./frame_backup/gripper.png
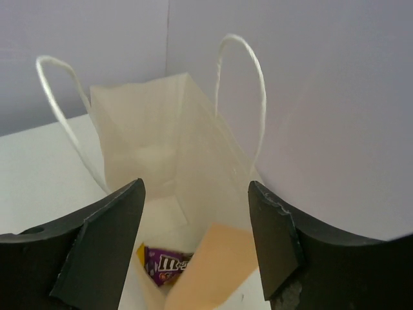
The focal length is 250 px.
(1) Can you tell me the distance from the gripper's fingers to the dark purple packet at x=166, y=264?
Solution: 28.8 cm
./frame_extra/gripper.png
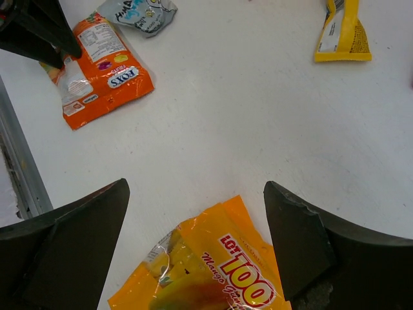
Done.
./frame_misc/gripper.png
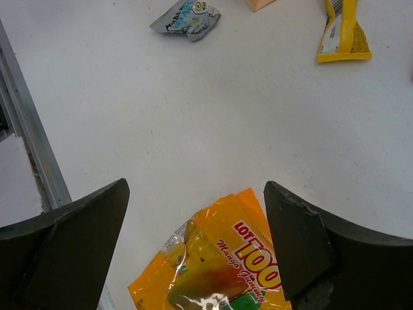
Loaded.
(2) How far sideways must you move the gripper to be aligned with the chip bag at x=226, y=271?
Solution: Right by 2.5 cm
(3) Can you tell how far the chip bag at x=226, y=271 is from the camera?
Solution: 24.6 cm
